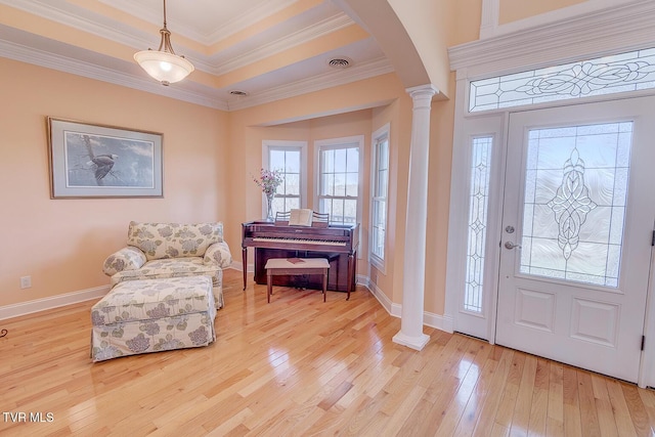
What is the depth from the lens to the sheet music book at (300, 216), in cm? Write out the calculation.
Edge pixels: (289, 217), (313, 217)
Physical size across the line of sight: about 31.1 cm
Size in the image = 313 - 289 = 24 px
Focal length: about 290 px
Depth = focal length * physical size / size in the image = 290 * 31.1 / 24 = 375.8 cm
